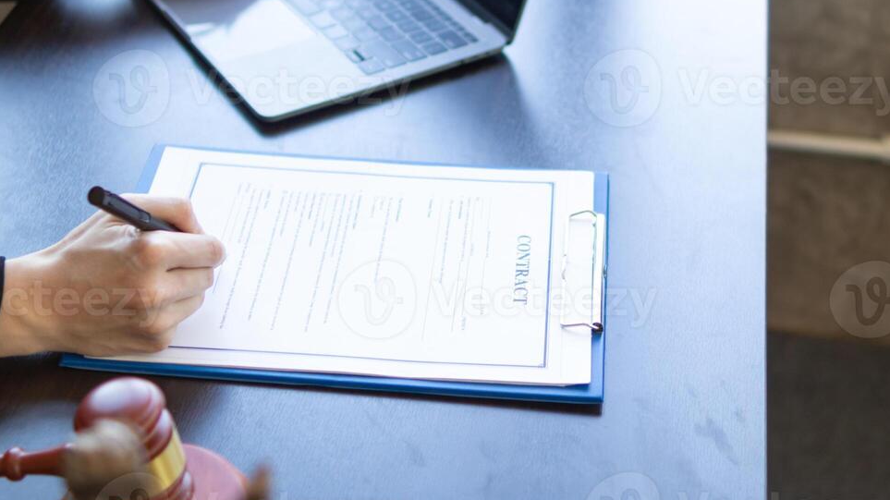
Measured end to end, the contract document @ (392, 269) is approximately 28.6 cm.
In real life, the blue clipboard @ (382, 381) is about 32.0 cm long.
